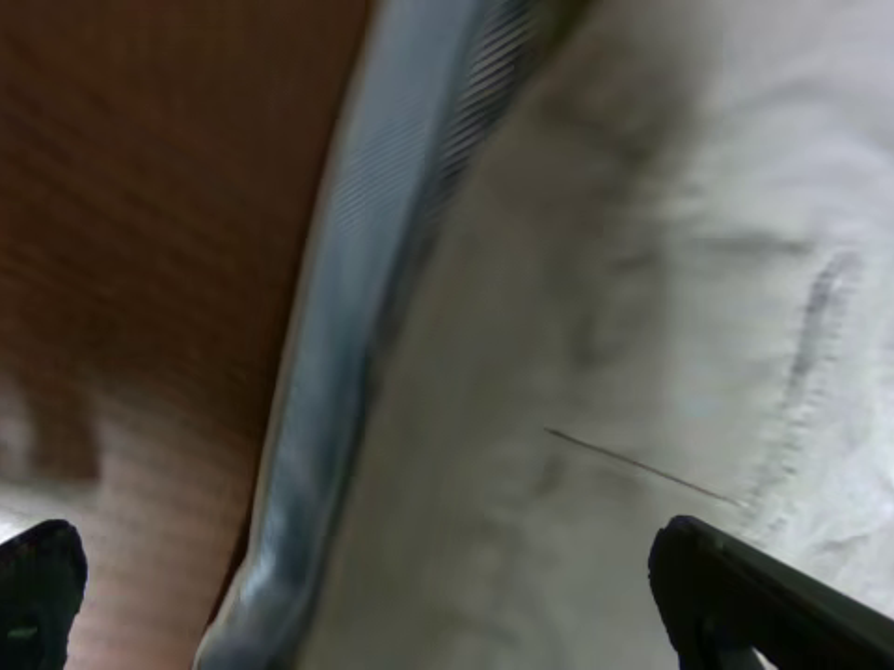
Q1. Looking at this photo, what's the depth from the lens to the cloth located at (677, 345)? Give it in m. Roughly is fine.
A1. approx. 0.17 metres

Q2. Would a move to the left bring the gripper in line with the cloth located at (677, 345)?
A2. nope

